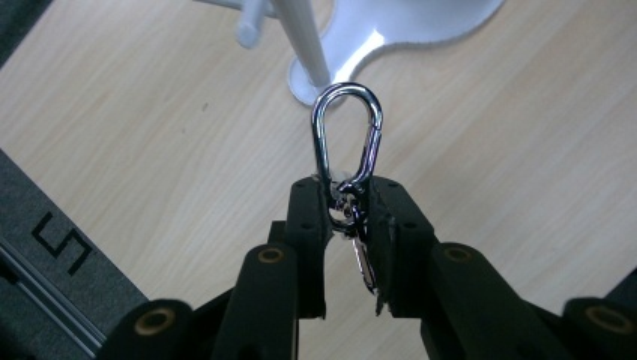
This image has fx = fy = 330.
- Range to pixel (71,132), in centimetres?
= 34.6
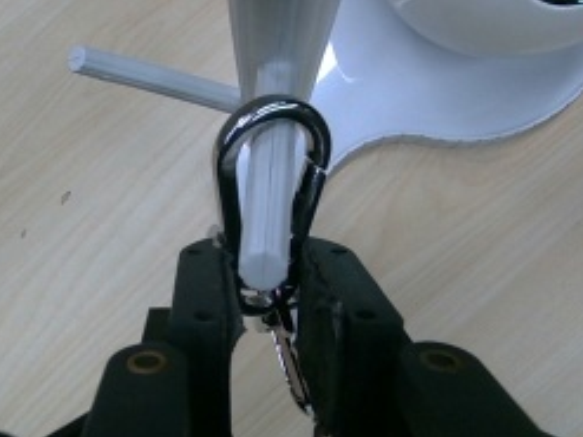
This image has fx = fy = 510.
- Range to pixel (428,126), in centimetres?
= 29.0
